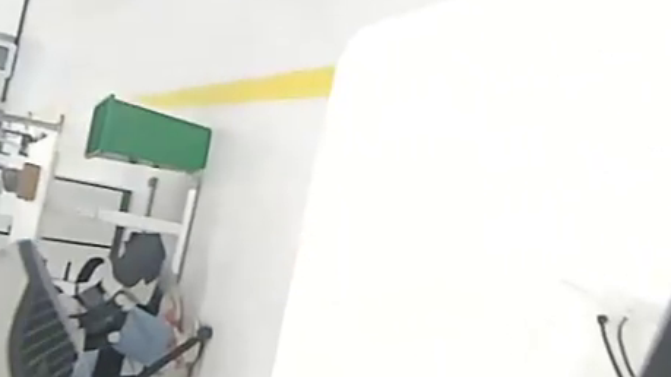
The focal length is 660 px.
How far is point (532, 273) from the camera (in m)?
0.400
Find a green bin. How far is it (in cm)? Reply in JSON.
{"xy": [127, 133], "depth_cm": 265.1}
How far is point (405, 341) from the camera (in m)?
0.485
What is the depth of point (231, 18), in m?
2.934
